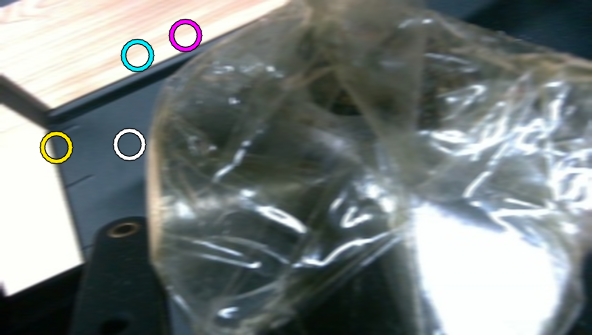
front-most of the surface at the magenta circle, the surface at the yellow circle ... The surface at the yellow circle
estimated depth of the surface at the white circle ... 18 centimetres
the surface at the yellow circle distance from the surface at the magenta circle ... 12 centimetres
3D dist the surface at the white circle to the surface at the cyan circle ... 8 centimetres
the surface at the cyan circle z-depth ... 23 centimetres
